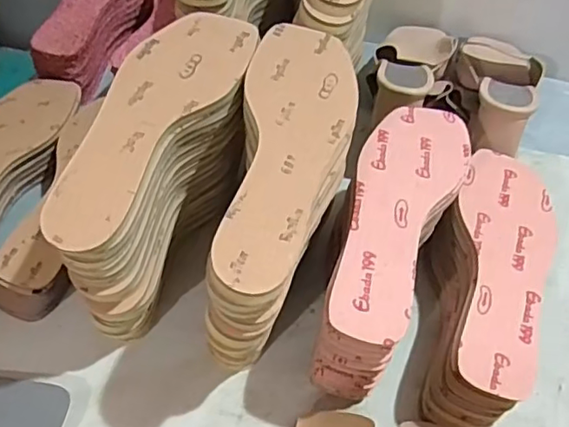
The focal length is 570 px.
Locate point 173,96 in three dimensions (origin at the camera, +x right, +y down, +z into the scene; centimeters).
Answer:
(-8.2, -8.6, 42.1)

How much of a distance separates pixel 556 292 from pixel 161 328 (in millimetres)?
386

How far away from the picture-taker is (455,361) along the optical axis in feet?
1.455

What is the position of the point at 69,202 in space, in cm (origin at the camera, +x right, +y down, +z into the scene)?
(-13.7, -0.7, 36.4)

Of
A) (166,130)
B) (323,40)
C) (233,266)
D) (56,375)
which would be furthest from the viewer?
(56,375)

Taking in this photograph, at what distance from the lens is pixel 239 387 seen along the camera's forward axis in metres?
0.511

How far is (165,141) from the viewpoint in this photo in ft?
1.344

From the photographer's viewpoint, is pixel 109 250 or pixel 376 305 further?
pixel 376 305

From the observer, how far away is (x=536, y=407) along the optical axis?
51.0 cm

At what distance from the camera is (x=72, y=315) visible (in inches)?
21.47

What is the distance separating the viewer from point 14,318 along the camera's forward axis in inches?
21.17

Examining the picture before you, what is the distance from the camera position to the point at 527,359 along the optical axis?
0.444 metres

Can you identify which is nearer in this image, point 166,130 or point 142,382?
point 166,130

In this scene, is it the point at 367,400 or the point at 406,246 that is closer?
the point at 406,246

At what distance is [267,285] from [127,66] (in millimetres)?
207

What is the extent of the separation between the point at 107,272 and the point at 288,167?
144mm

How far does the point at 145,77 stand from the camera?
427 millimetres

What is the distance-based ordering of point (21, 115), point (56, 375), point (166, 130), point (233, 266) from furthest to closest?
point (21, 115) → point (56, 375) → point (166, 130) → point (233, 266)

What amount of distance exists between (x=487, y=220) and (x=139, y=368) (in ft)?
1.109

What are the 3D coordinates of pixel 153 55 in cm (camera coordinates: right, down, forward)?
(-10.0, -12.1, 44.0)

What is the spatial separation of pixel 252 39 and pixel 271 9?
0.686ft

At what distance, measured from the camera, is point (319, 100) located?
427mm

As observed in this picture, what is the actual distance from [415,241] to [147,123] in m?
0.214
